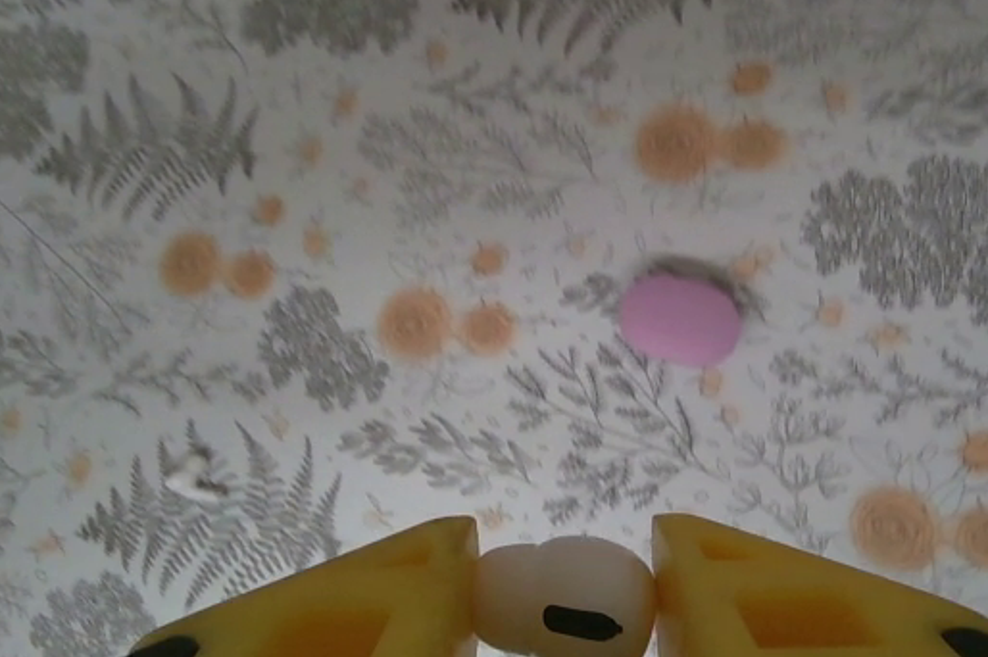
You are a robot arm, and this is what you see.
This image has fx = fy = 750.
How far back from the lens is the earbud, in centimetres? Digits only.
Answer: 8.6
